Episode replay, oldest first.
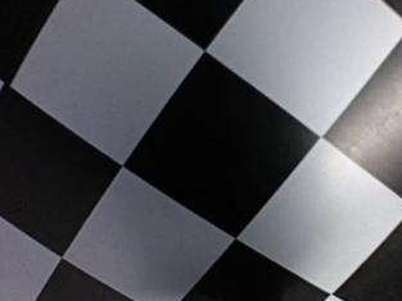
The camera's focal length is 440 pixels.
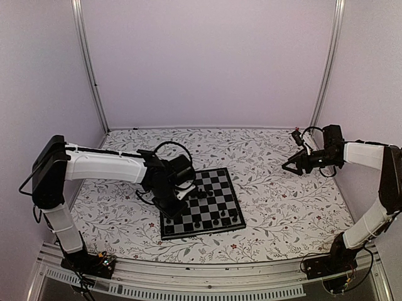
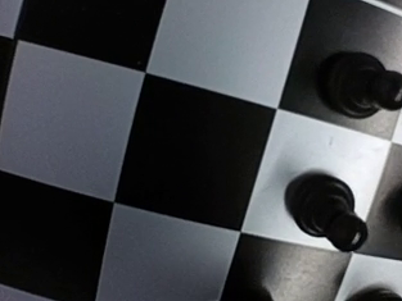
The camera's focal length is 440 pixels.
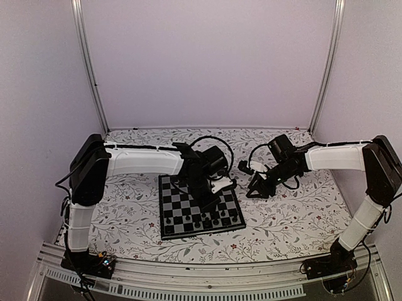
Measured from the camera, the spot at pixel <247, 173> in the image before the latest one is 103 mm away.
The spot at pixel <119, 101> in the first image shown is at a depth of 93 mm.
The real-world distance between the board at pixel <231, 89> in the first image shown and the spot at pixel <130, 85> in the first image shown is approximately 21 mm.
